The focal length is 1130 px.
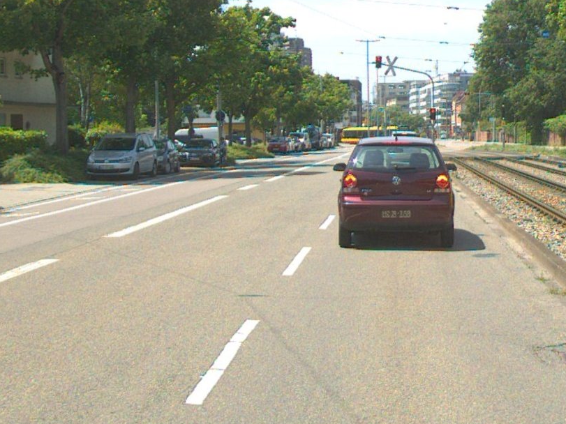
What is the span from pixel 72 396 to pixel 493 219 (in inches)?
568

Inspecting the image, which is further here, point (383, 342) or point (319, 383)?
point (383, 342)

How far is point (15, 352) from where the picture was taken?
27.0 ft

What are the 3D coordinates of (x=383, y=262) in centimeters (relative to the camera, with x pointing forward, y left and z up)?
(1381, -123, -60)

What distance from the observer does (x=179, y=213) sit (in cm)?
2216

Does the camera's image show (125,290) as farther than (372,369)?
Yes

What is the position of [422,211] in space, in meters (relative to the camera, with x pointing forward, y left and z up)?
(14.71, -1.83, 0.00)

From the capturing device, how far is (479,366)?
7.67 m

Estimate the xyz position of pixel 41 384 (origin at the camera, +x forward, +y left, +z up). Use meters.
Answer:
(7.21, 1.47, -1.00)

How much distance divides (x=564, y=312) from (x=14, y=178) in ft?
110

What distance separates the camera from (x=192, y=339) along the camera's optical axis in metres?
8.66

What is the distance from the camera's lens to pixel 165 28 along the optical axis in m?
54.2

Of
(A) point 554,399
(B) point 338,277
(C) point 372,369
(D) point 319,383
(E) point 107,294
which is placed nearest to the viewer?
(A) point 554,399

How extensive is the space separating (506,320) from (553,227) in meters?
9.03

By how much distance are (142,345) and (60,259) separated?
6078 mm

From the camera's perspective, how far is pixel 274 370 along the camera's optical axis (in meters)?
7.56

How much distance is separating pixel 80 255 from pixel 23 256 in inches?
31.9

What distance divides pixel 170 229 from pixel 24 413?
1207cm

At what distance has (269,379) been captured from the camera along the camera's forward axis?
24.0 ft

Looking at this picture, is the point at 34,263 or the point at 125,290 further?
the point at 34,263

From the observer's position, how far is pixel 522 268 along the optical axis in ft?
42.5

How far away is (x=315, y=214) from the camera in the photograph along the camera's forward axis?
21.9 m

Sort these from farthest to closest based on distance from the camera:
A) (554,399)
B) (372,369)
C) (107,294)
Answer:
(107,294), (372,369), (554,399)
